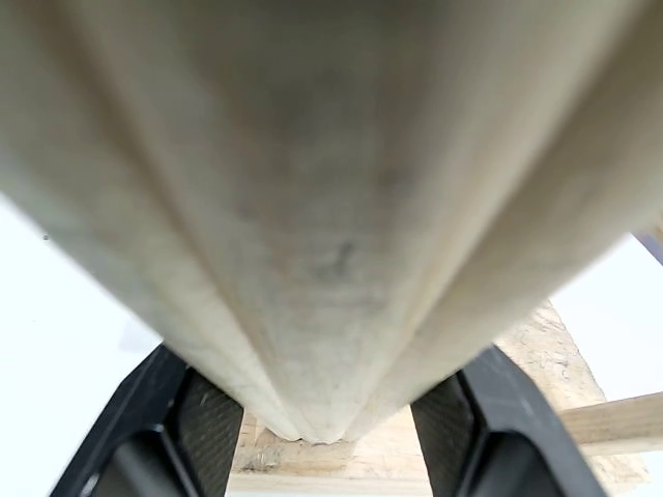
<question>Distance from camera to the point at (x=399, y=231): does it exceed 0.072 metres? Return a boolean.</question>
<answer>false</answer>
